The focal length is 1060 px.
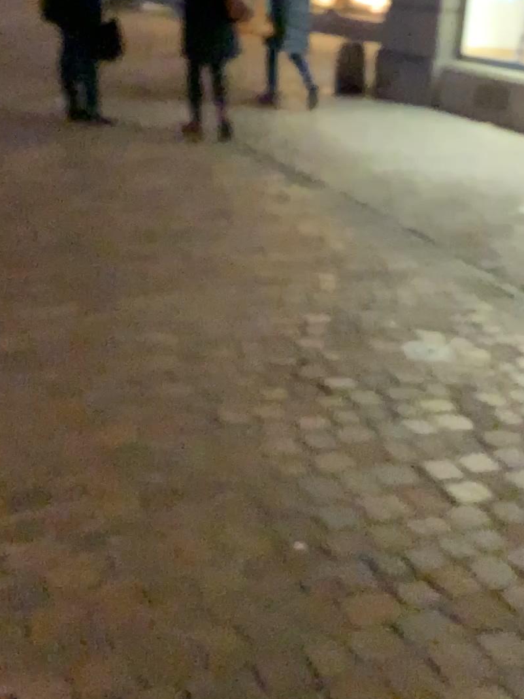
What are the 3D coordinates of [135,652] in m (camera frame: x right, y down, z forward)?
(-0.23, 0.55, 1.97)

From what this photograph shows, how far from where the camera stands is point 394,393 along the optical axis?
313cm

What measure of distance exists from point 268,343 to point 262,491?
0.97 metres

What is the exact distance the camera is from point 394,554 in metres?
2.30

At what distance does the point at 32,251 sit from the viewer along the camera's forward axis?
425cm

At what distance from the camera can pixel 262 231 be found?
4.72 meters

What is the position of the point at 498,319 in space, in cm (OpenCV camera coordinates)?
(87, -11, 385)

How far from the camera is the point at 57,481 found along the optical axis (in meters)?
2.55

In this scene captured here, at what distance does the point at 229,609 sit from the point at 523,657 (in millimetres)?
568

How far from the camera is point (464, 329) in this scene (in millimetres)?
3719

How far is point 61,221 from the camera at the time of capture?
4.65m

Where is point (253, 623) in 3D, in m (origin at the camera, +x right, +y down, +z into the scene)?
(-0.02, 0.52, 2.05)

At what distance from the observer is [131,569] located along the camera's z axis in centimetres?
221

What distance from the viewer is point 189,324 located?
11.7ft
